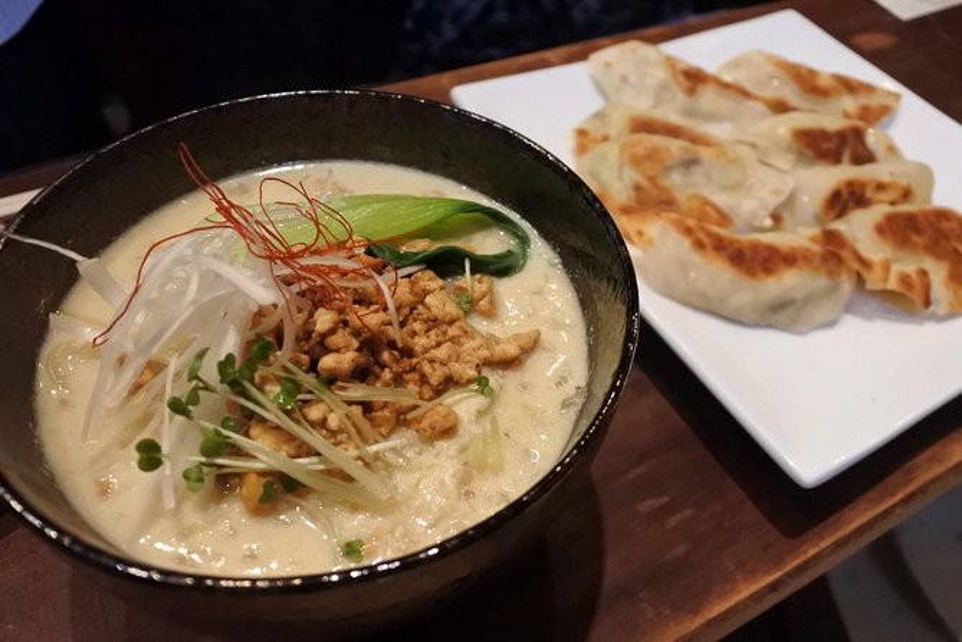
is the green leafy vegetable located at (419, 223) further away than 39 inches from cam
No.
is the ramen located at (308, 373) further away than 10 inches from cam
Yes.
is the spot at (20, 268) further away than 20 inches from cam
No.
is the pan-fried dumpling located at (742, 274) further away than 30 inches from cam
No.
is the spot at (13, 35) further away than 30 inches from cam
No.
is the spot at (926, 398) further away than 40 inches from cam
No.
